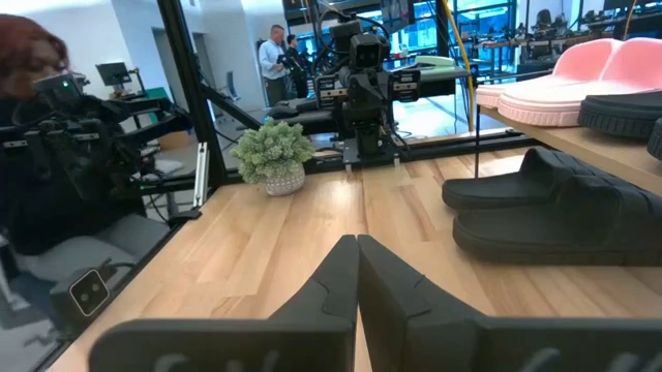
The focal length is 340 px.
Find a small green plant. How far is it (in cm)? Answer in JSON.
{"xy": [274, 149], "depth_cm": 61.0}
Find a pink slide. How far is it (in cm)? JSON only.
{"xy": [543, 106], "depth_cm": 32.5}
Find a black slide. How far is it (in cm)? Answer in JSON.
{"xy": [594, 227], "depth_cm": 36.5}
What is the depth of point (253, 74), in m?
4.61
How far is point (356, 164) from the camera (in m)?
0.74
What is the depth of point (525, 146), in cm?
72.7
